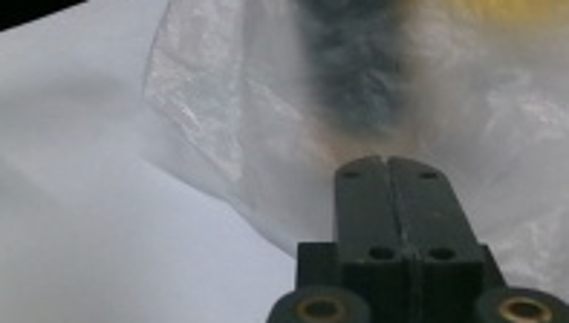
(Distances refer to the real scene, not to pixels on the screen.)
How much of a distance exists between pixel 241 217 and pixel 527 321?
0.234 meters

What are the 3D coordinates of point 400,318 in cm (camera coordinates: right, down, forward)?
(1.5, 2.0, 7.9)

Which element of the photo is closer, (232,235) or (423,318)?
(423,318)

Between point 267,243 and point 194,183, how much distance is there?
67 mm

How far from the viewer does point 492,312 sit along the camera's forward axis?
0.221 ft

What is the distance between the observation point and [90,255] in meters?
0.295

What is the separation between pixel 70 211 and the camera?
32.8 cm

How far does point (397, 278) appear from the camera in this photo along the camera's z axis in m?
0.080

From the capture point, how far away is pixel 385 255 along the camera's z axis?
8.4 centimetres

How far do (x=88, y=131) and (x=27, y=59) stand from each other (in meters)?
0.165

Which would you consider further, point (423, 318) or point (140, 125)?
point (140, 125)

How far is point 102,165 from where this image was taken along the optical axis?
36.0 cm

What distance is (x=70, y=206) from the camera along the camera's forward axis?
0.333 meters

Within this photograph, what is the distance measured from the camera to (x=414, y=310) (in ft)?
0.257

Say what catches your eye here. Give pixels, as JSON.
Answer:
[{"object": "bag", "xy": [469, 10]}]

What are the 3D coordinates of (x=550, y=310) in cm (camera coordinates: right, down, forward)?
(2.9, 1.6, 6.7)

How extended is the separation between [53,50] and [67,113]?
12.9cm
